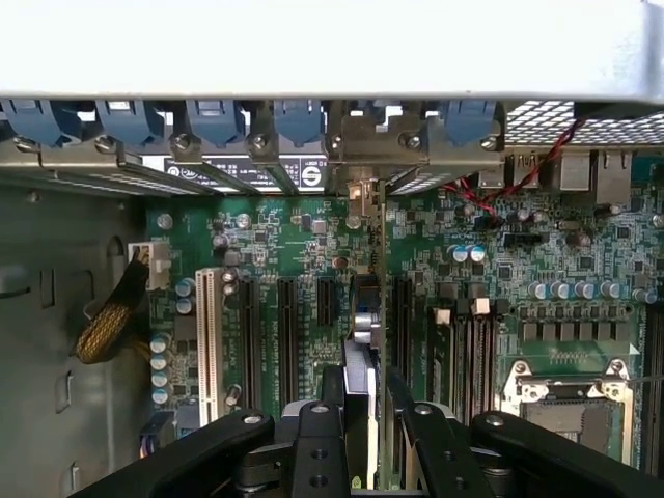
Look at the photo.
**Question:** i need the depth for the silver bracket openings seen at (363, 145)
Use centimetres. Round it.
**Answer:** 11

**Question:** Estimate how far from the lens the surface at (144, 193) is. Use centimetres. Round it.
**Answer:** 19

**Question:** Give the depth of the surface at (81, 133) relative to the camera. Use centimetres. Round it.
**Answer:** 10

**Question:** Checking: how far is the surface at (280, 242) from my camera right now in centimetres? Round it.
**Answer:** 22

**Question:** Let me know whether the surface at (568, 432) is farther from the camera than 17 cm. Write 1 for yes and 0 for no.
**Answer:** 1

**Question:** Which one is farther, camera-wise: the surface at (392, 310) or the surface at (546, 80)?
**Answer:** surface at (392, 310)

